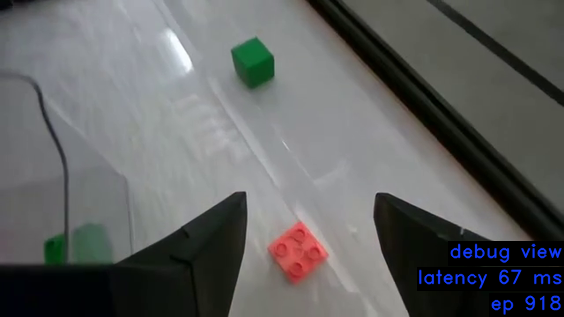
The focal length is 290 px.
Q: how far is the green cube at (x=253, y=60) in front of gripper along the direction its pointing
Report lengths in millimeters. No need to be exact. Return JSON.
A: {"estimate_mm": 187}
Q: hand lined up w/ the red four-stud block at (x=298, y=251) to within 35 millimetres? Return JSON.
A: {"estimate": false}
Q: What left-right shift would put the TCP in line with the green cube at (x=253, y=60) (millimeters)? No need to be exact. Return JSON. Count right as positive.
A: {"right_mm": -39}
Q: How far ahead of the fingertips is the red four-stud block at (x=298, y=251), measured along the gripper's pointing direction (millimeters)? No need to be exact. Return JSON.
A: {"estimate_mm": 74}
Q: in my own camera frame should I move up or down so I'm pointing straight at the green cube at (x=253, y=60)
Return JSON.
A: {"estimate": "up"}
